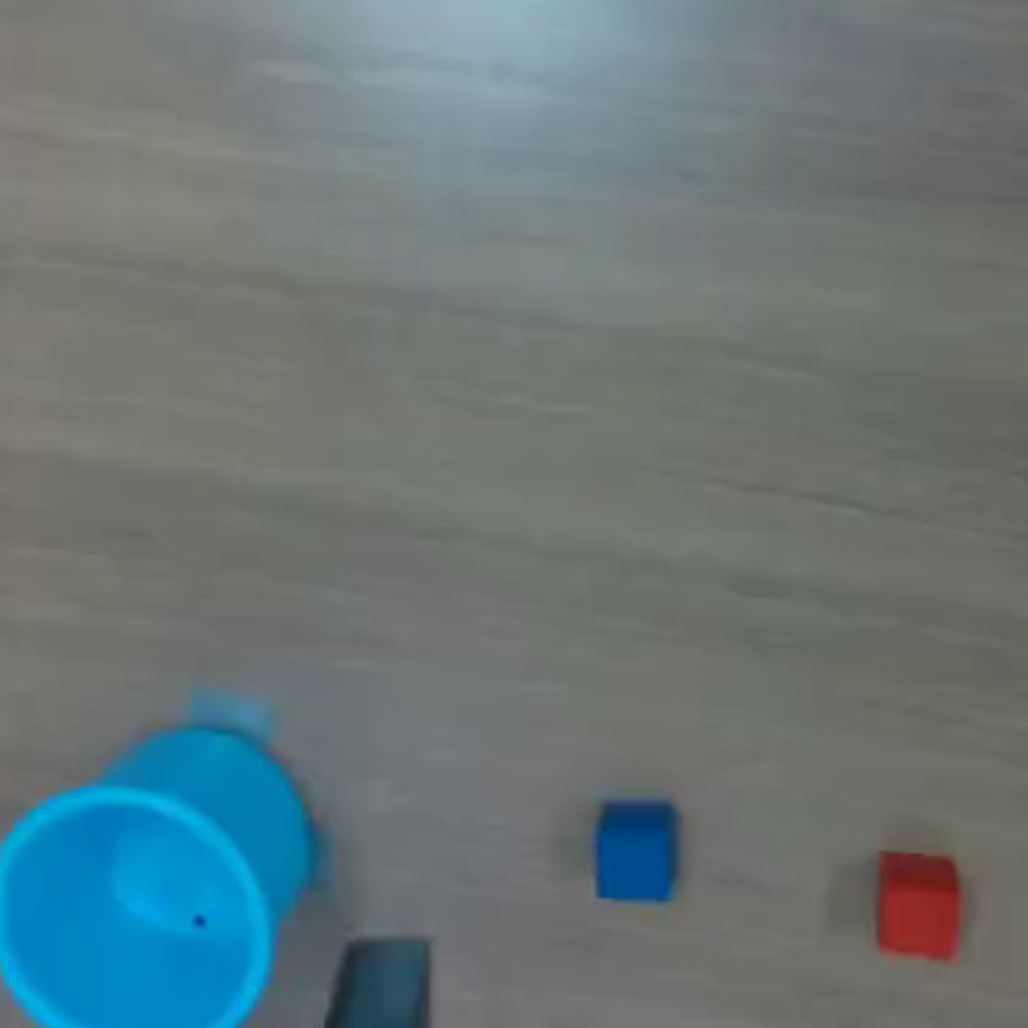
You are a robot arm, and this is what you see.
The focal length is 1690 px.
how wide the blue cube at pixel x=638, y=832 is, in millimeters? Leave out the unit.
28
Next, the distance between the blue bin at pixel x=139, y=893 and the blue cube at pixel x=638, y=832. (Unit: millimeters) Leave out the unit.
195
